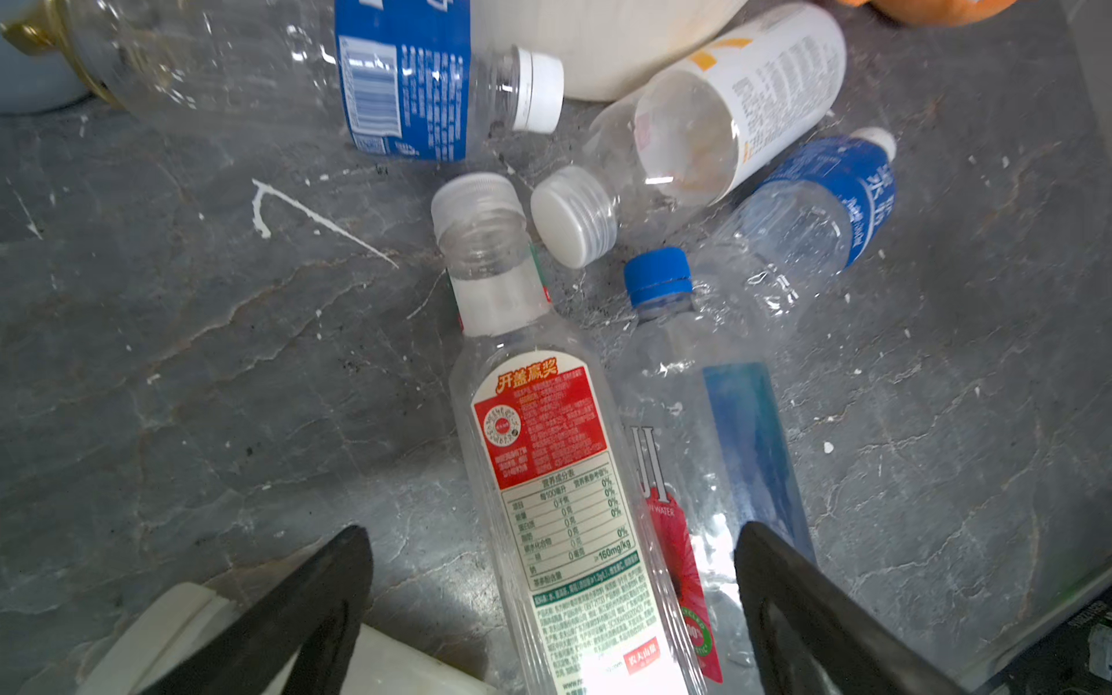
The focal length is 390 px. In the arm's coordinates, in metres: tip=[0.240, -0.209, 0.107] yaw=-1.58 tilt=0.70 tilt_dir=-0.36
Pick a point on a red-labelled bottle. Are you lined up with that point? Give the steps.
Red-labelled bottle: pixel (559, 469)
Where the gripper would land, going straight down: (521, 515)
Gap right in the image ~ 0.013 m
Gap up in the image ~ 0.013 m
Image right, in the arm's axes = (cos(yaw), sin(yaw)) = (cos(-1.58), sin(-1.58)) = (-0.009, -1.000)
Image up, in the arm's axes = (-sin(yaw), cos(yaw)) = (1.000, -0.009)
Move = gap right * image right + gap up * image up = 0.013 * (-0.009, -1.000) + 0.013 * (1.000, -0.009) = (0.013, -0.013) m
Goal = tip + move = (0.240, -0.209) + (0.013, -0.013) = (0.253, -0.222) m
Length of the move = sqrt(0.013**2 + (-0.013)**2) = 0.018 m
Lined up (within 0.02 m)? 0.018 < 0.02, so yes
